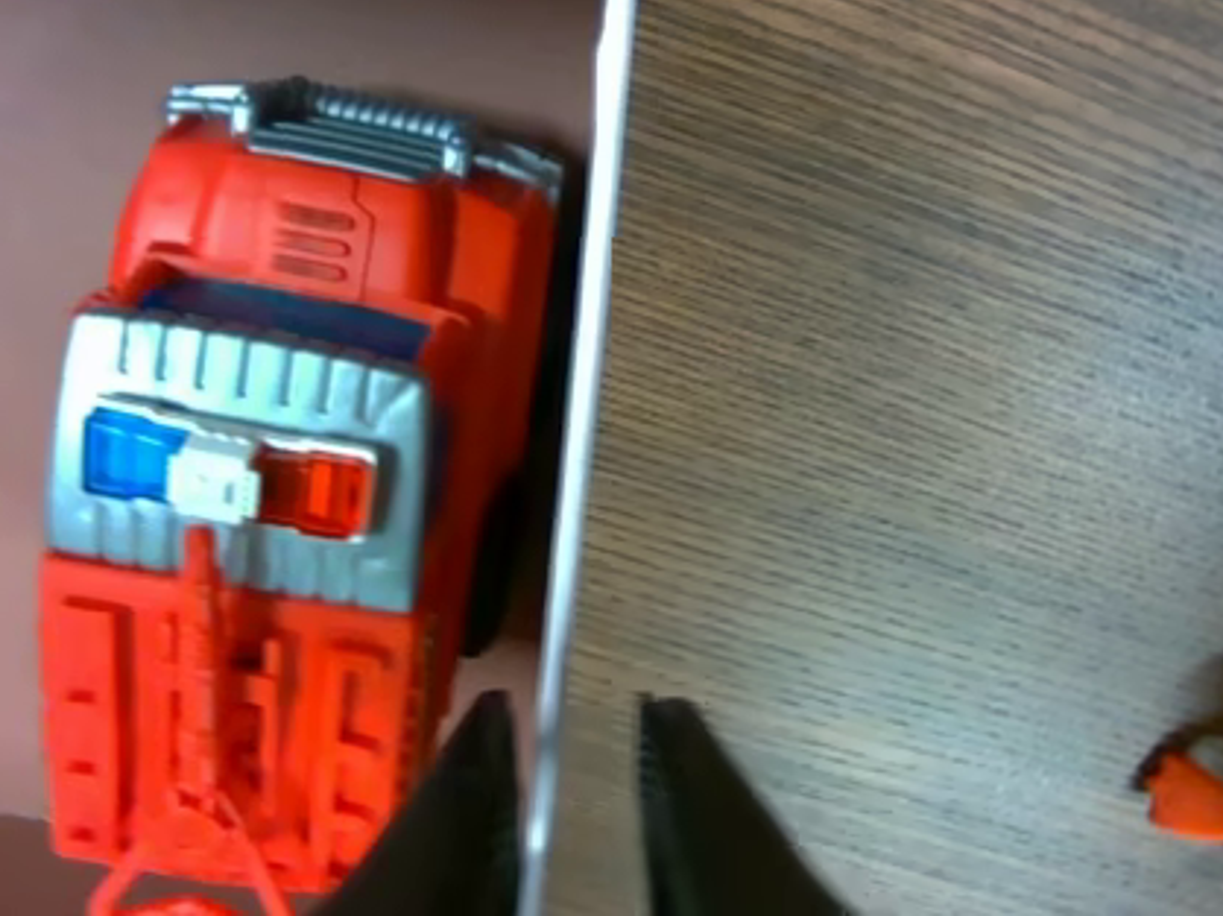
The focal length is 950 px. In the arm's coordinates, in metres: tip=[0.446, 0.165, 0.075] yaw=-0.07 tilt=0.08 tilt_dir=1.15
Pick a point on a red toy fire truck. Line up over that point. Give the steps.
Red toy fire truck: pixel (296, 384)
Going straight down, the gripper lands at: (592, 417)
Offset right in the picture ≈ -0.032 m
Offset up in the picture ≈ 0.031 m
Picture right, in the arm's axes = (cos(yaw), sin(yaw)) = (cos(-0.07), sin(-0.07)) = (0.998, -0.070)
Picture up, in the arm's axes = (-sin(yaw), cos(yaw)) = (0.070, 0.998)
Move = offset right * picture right + offset up * picture up = -0.032 * (0.998, -0.070) + 0.031 * (0.070, 0.998) = (-0.030, 0.033) m
New position = tip + move = (0.446, 0.165) + (-0.030, 0.033) = (0.416, 0.198) m
Length of the move = sqrt((-0.030)^2 + 0.033^2) = 0.045 m
Lined up before moving (within 0.02 m)? 0.045 >= 0.02, so no
